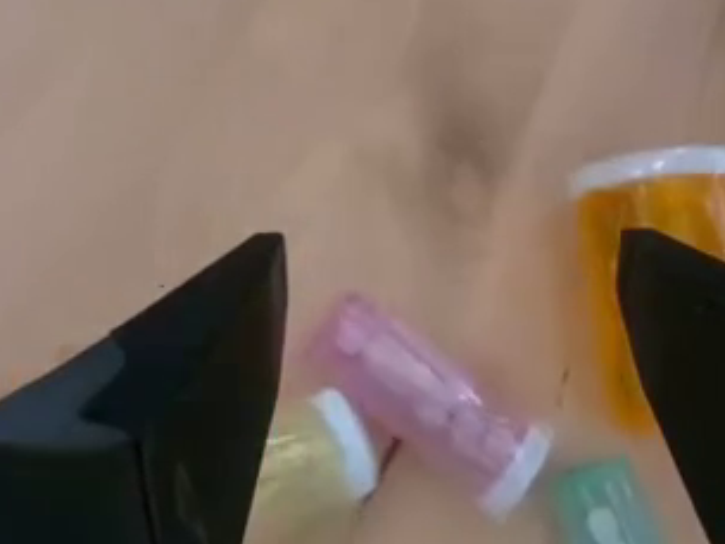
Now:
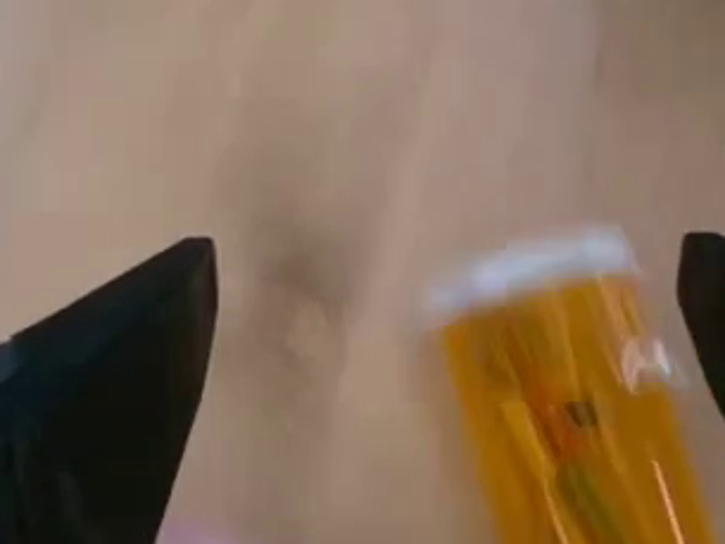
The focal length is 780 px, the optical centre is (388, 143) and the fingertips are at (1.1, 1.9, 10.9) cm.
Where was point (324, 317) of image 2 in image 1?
[480, 182]
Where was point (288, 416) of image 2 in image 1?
[444, 251]
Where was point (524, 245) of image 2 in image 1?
[643, 147]
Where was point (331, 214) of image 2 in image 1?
[491, 101]
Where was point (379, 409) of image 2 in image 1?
[516, 255]
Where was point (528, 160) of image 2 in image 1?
[655, 82]
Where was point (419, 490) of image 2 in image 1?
[543, 316]
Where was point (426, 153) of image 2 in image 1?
[572, 63]
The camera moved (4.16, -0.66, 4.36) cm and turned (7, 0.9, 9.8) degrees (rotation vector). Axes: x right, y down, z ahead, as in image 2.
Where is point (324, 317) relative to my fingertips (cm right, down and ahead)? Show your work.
In image 1: (480, 182)
Lens distortion: small
With the camera's turn undone = (480, 182) rotated by (-7, -0.9, -9.8) degrees = (482, 262)
Shift in x = 482 - 324 = 158 px
Pixels from centre = 482 - 388 = 94 px
Depth = (focal length * move right - pixels from centre * move ahead) / shift = (780 * 4.16 - 94 * 4.36) / 158 = (3244.8 - 409.84) / 158 = 2834.96 / 158 = 17.9 cm
Right of the camera = (x - centre x) * depth / focal length = (324 - 388) * 17.9 / 780 = -1.5 cm
Down from the camera = (y - centre y) * depth / focal length = (317 - 143) * 17.9 / 780 = 4.0 cm
Offset = (right, down, depth) - fingertips = (-1.5, 4.0, 17.9) - (1.1, 1.9, 10.9) = (-2.6, 2.1, 7.0) cm
Would the fingertips close on that exact spot? no
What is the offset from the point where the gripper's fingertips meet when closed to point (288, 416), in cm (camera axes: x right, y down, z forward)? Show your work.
In image 1: (444, 251)
Lens distortion: small
With the camera's turn undone = (444, 251) rotated by (-7, -0.9, -9.8) degrees = (459, 339)
Shift in x = 459 - 288 = 171 px
Pixels from centre = 459 - 388 = 71 px
Depth = (focal length * move right - pixels from centre * move ahead) / shift = (780 * 4.16 - 71 * 4.36) / 171 = (3244.8 - 309.56) / 171 = 2935.24 / 171 = 17.2 cm
Right of the camera = (x - centre x) * depth / focal length = (288 - 388) * 17.2 / 780 = -2.2 cm
Down from the camera = (y - centre y) * depth / focal length = (416 - 143) * 17.2 / 780 = 6.0 cm
Offset = (right, down, depth) - fingertips = (-2.2, 6.0, 17.2) - (1.1, 1.9, 10.9) = (-3.3, 4.1, 6.3) cm
Would the fingertips close on that exact spot? no
